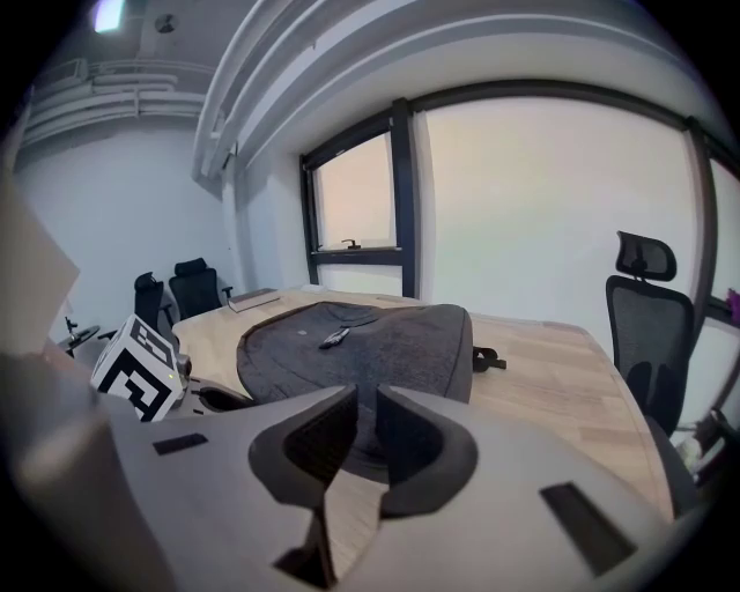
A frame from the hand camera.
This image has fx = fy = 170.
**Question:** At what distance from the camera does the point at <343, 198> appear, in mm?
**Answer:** Estimated at 1124 mm.

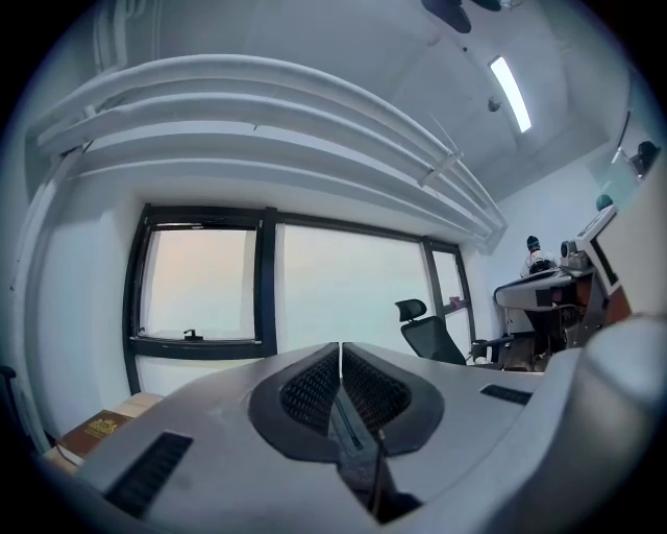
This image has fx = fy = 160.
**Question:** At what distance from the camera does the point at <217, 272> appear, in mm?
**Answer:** Estimated at 821 mm.

